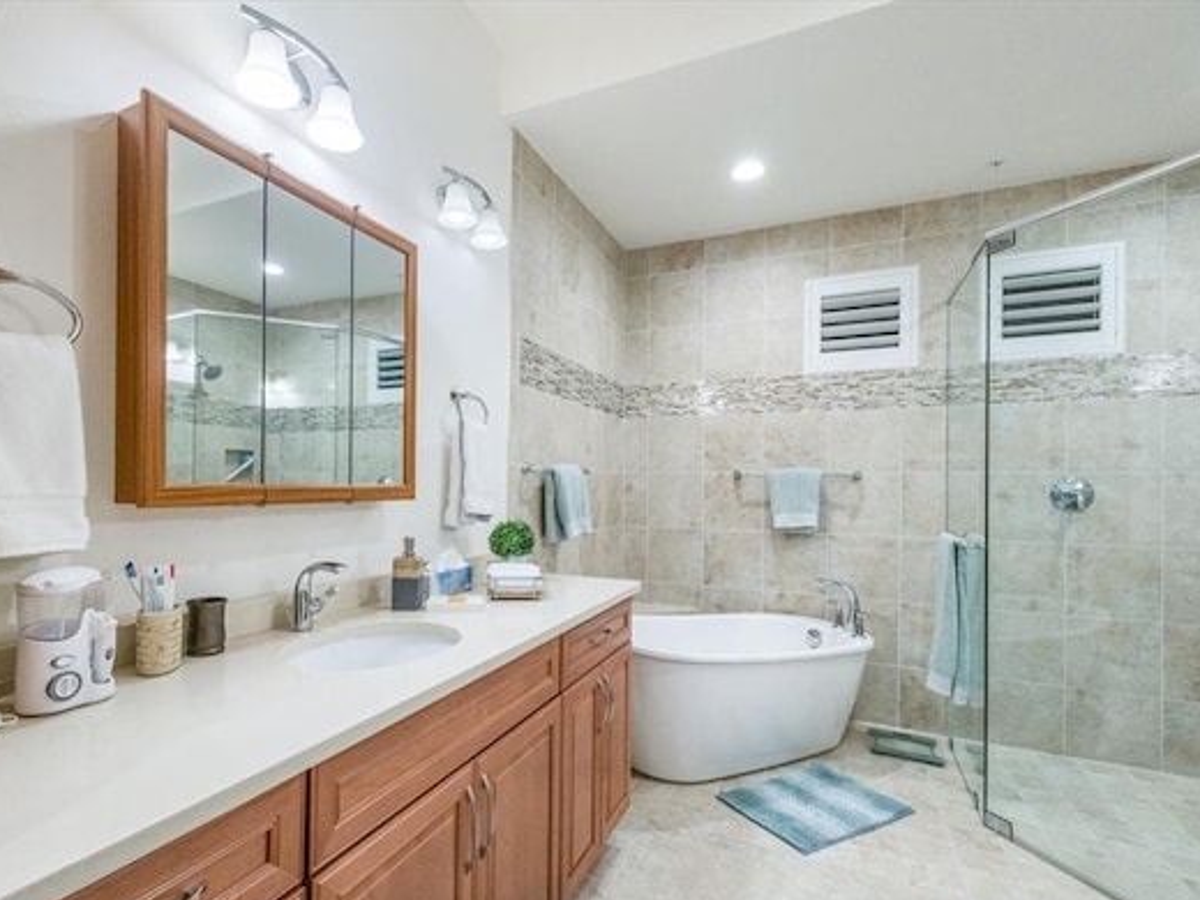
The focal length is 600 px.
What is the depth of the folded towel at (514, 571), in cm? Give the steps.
Edges: (486, 571), (542, 571)
Physical size: about 16.5 cm
Size in pixels = 542 - 486 = 56 px
Distance from the camera = focal length * physical size / size in pixels = 600 * 16.5 / 56 = 176.8 cm
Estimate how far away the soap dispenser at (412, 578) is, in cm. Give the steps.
Edges: (410, 536), (409, 611)
Physical size: about 20.2 cm
Size in pixels = sqrt((410 - 409)^2 + (611 - 536)^2) = 75 px
Distance from the camera = focal length * physical size / size in pixels = 600 * 20.2 / 75 = 161.6 cm
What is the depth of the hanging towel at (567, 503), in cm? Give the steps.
Edges: (564, 463), (568, 540)
Physical size: about 32.3 cm
Size in pixels = sqrt((568 - 564)^2 + (540 - 463)^2) = 77 px
Distance from the camera = focal length * physical size / size in pixels = 600 * 32.3 / 77 = 251.7 cm
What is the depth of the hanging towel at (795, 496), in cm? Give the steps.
Edges: (795, 468), (795, 533)
Physical size: about 32.8 cm
Size in pixels = 533 - 468 = 65 px
Distance from the camera = focal length * physical size / size in pixels = 600 * 32.8 / 65 = 302.8 cm
